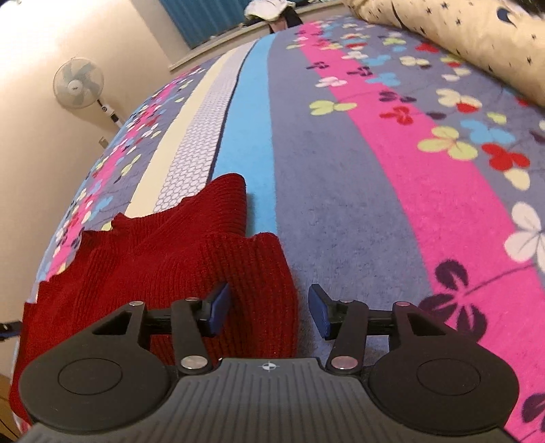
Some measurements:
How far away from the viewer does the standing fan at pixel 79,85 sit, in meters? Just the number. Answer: 1.260
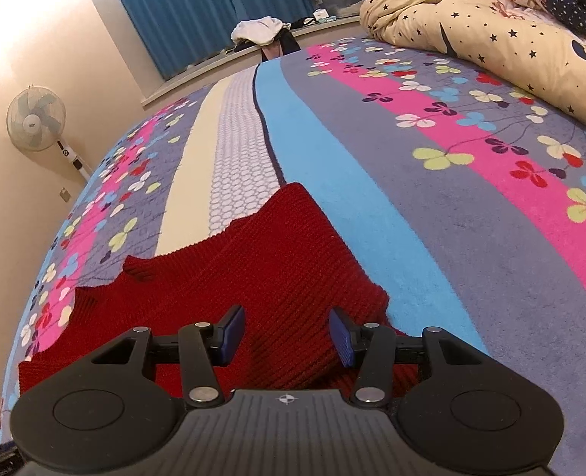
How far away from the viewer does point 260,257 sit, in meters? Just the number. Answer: 0.210
